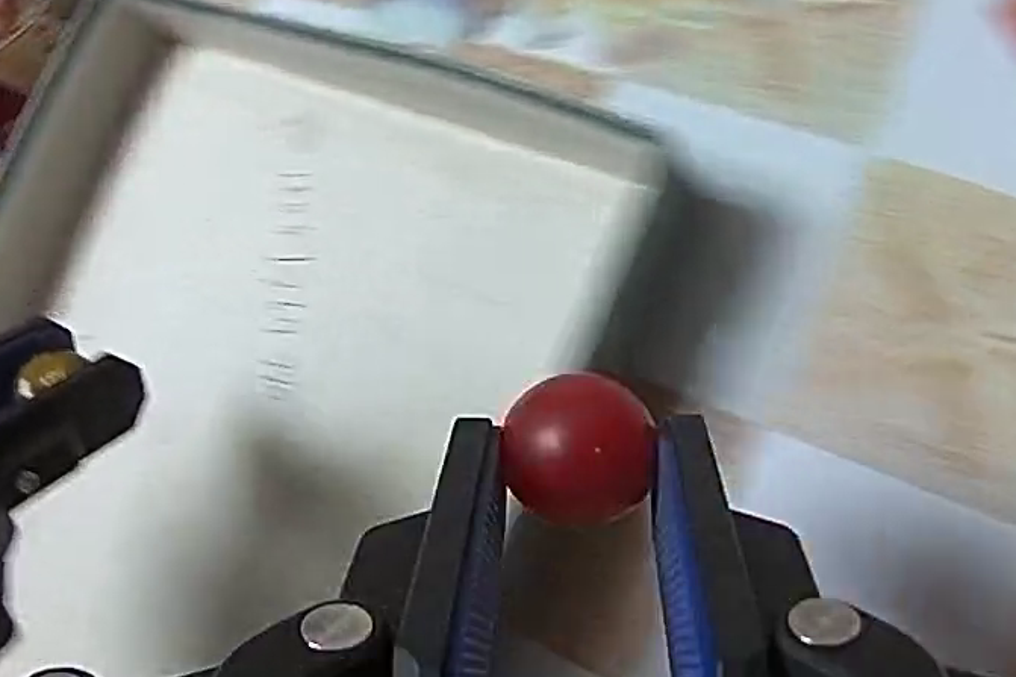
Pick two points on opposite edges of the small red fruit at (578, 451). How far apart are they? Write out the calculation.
Physical size ≈ 2.1 cm
Edges: (578, 373), (578, 527)
Size in the image = 527 - 373 = 154 px
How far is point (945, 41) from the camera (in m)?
0.20
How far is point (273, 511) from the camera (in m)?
0.22
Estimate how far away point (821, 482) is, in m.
0.18
